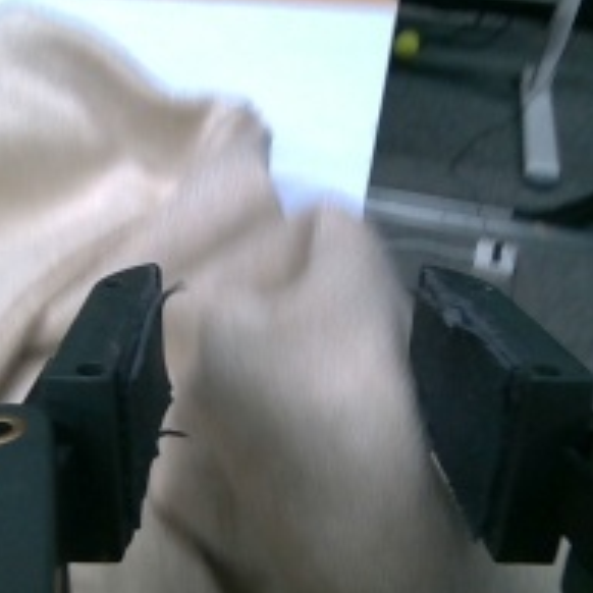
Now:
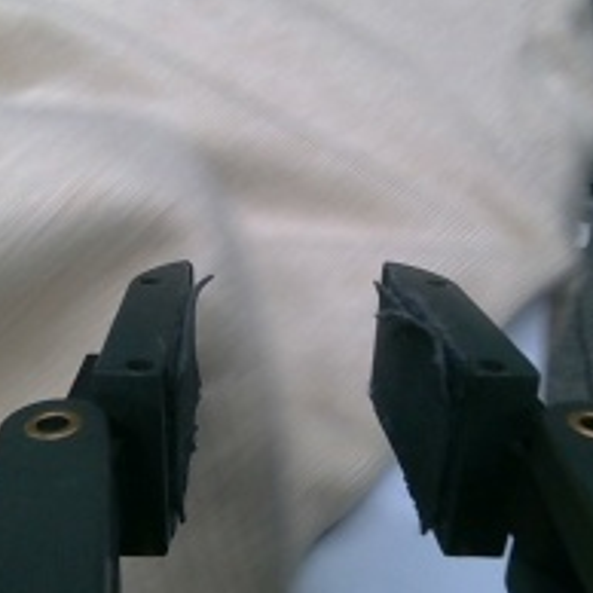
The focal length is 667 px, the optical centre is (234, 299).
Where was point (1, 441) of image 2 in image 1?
on the gripper
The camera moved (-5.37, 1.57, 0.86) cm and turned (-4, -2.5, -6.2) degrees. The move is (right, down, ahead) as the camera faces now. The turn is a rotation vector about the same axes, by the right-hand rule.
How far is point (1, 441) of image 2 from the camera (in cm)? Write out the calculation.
In image 1: it moves with the camera, so can't triangulate
Estimated depth ≈ 6.8 cm
